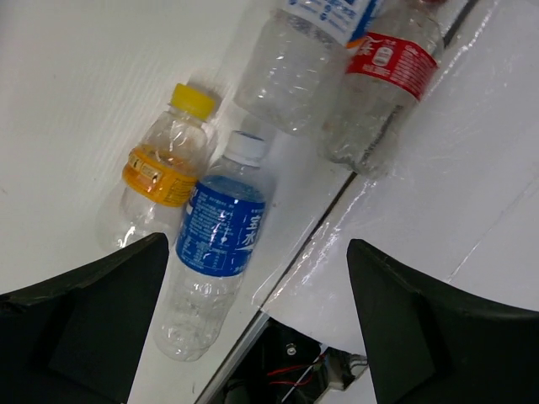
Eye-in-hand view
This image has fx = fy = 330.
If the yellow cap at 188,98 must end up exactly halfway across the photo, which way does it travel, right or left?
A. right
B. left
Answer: A
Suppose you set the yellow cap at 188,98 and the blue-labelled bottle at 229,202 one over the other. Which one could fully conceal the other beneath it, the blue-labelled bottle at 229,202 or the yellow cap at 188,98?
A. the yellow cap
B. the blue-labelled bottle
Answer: B
